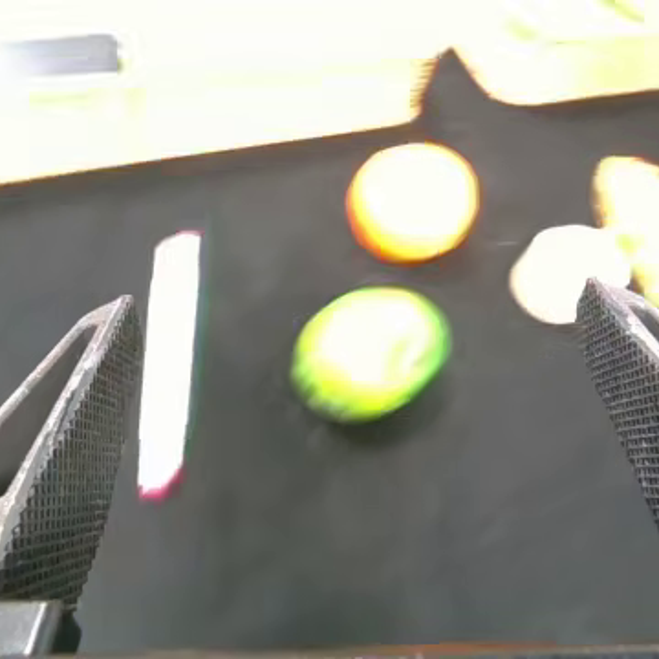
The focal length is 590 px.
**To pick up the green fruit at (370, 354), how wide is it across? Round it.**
Around 8 centimeters, I'd say.

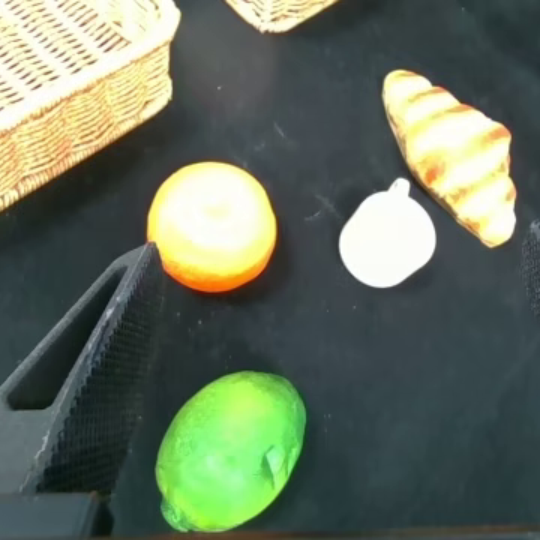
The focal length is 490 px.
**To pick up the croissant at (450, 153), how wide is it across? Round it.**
Around 7 centimeters, I'd say.

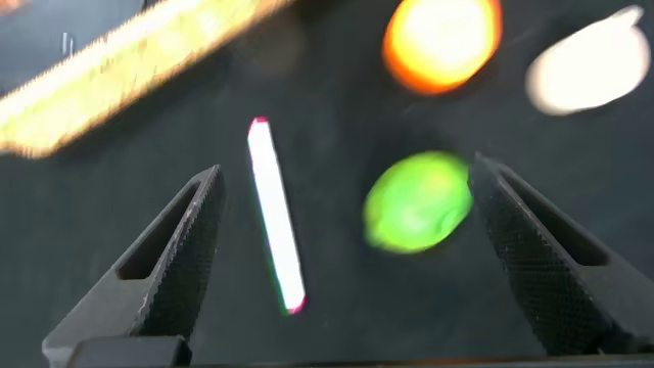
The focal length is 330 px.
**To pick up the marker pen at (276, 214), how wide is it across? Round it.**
Around 2 centimeters, I'd say.

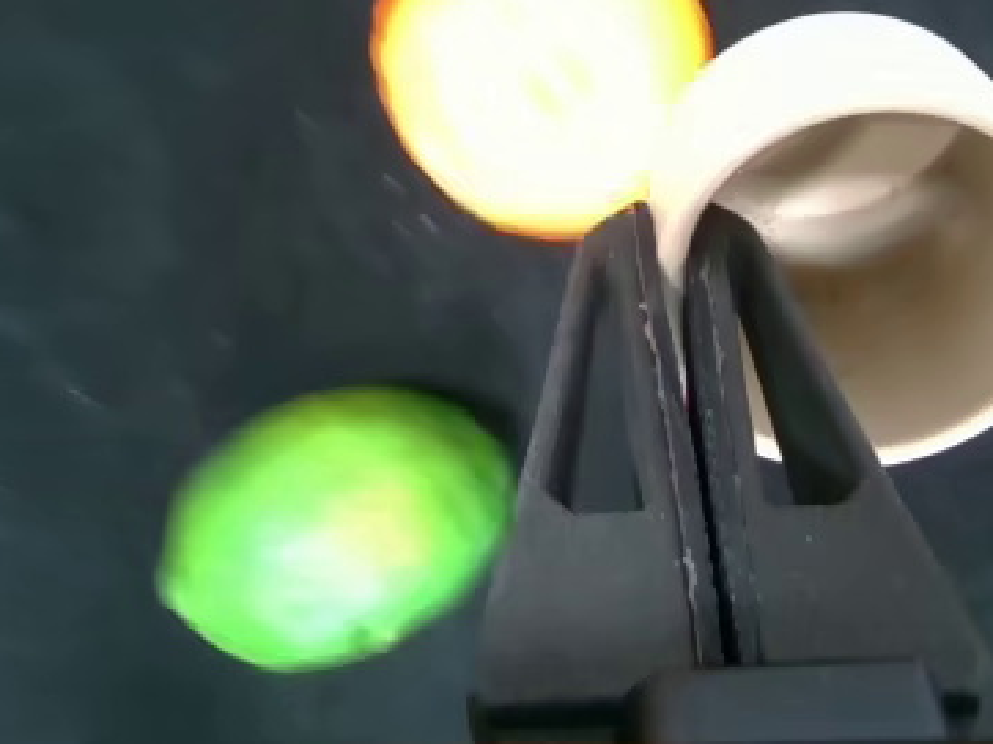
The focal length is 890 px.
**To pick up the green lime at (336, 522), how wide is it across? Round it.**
Around 8 centimeters, I'd say.

